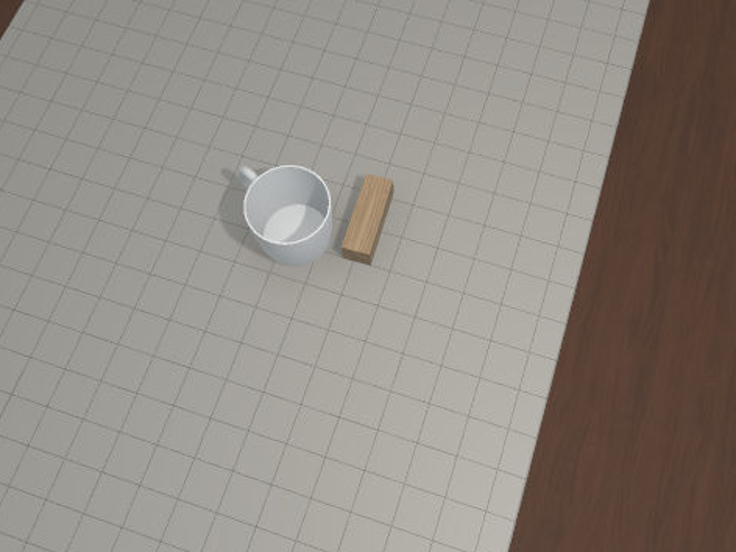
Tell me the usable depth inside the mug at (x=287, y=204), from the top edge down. 3.2 inches
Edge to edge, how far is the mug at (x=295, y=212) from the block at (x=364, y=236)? 0.6 inches
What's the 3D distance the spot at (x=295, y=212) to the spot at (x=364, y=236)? 3.8 inches
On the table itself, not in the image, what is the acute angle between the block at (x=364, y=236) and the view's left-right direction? 73 degrees
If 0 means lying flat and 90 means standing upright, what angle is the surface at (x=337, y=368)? 0 degrees
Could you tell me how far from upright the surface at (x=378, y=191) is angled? 89 degrees
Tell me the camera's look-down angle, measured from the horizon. 70 degrees
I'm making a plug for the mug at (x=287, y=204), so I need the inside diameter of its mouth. 3.4 inches
